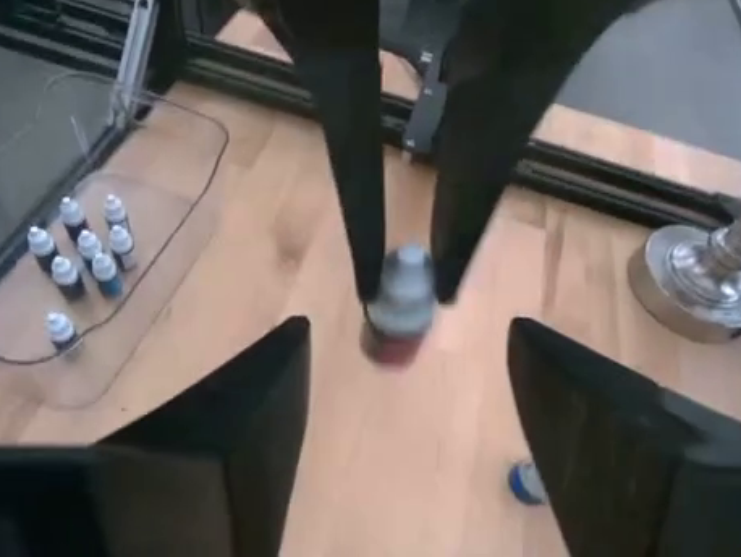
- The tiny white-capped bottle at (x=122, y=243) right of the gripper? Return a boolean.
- False
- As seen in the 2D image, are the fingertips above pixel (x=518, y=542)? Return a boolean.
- True
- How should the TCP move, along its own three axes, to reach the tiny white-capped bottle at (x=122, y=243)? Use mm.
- Left 209 millimeters, then down 86 millimeters, then forward 328 millimeters
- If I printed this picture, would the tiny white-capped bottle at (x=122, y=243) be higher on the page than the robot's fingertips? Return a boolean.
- True
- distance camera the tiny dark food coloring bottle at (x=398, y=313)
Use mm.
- 128 millimeters
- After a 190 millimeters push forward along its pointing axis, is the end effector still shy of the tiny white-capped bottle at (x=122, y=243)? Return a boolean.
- True
